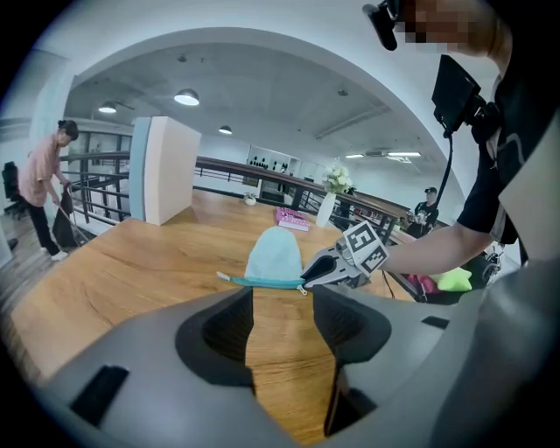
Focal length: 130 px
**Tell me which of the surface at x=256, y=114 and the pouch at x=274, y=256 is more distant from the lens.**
surface at x=256, y=114

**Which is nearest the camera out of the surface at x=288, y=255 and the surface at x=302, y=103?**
surface at x=288, y=255

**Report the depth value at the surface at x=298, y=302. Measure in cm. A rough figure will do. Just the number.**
25

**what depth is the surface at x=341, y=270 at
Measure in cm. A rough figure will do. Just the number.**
26

